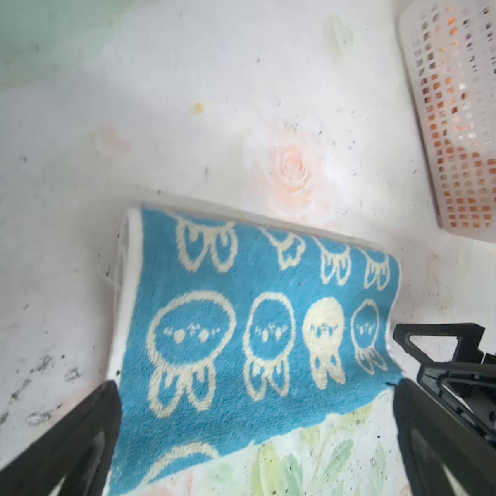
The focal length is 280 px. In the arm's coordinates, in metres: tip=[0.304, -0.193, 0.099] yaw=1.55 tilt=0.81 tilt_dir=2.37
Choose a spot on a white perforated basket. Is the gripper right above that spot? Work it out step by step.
White perforated basket: pixel (476, 45)
Where the gripper would land: (178, 350)
Gap right in the picture: about 0.278 m
Gap up in the picture: about 0.252 m
Picture right, in the arm's axes = (cos(yaw), sin(yaw)) = (cos(1.55), sin(1.55)) = (0.021, 1.000)
Picture up, in the arm's axes = (-sin(yaw), cos(yaw)) = (-1.000, 0.021)
Move = gap right * picture right + gap up * picture up = 0.278 * (0.021, 1.000) + 0.252 * (-1.000, 0.021) = (-0.246, 0.283) m
New position = tip + move = (0.304, -0.193) + (-0.246, 0.283) = (0.058, 0.090) m
Distance to move = sqrt((-0.246)^2 + 0.283^2) = 0.375 m
Lined up (within 0.02 m)? 0.375 >= 0.02, so no
